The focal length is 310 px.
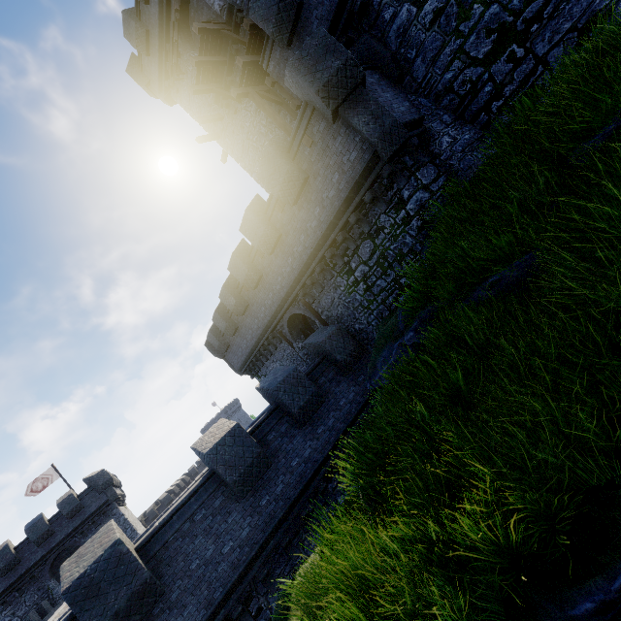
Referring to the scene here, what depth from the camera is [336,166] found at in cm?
1003

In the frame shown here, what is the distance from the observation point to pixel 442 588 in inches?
130

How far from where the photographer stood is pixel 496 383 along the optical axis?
4.61 m

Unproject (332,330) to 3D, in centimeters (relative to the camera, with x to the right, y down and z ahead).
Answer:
(95, 87, 1353)

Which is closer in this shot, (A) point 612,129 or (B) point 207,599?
(A) point 612,129

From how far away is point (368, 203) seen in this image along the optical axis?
33.4 ft

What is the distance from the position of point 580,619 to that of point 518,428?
1711mm

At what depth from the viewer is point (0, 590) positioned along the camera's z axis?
25078mm

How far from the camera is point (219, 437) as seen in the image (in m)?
9.88

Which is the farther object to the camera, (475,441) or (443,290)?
(443,290)

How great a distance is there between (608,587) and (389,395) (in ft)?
11.8

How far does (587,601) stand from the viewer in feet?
9.11

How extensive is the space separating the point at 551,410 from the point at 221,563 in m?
9.46

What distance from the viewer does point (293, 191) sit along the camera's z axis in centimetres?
1123

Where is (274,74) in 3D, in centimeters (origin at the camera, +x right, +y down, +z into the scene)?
(-149, -966, 1270)

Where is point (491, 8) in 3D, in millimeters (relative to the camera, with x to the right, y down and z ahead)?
(4895, -8175, 8398)

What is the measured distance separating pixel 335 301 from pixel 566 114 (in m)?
9.90

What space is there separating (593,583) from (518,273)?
13.6ft

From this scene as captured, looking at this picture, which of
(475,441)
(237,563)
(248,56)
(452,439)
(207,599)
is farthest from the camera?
(248,56)

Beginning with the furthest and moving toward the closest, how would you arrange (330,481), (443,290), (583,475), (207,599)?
(330,481)
(207,599)
(443,290)
(583,475)

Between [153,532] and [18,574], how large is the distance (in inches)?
1216

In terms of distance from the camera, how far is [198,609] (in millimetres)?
8086

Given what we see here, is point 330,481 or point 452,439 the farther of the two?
point 330,481
